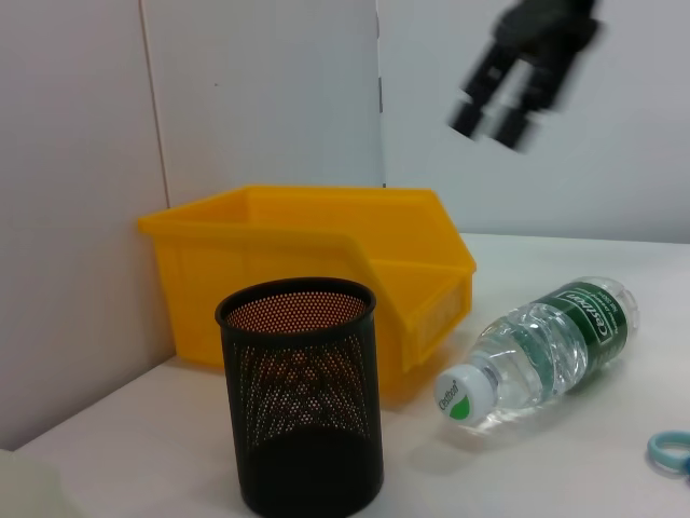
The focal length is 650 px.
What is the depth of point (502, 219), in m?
0.833
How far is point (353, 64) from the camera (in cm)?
78.6
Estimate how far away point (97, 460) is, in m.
0.401
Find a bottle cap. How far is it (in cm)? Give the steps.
Location: (466, 398)
Opposite edges: (443, 372), (485, 415)
Span in the image = √((485 - 443)² + (415 - 372)²) = 60 px
Actual span ≈ 3.3 cm
Depth = focal length × actual span / span in the image = 650 × 3.3 / 60 = 35.8 cm
